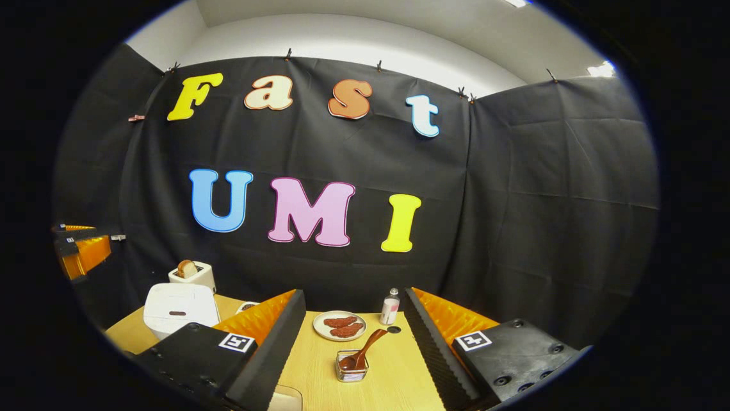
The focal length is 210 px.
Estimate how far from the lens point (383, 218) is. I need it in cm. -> 91.2 cm
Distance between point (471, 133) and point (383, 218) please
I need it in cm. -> 80.6 cm
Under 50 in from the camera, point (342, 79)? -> yes
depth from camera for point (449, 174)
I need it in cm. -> 101.0 cm
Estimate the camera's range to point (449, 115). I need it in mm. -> 1044 mm
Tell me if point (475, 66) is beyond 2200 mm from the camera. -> no
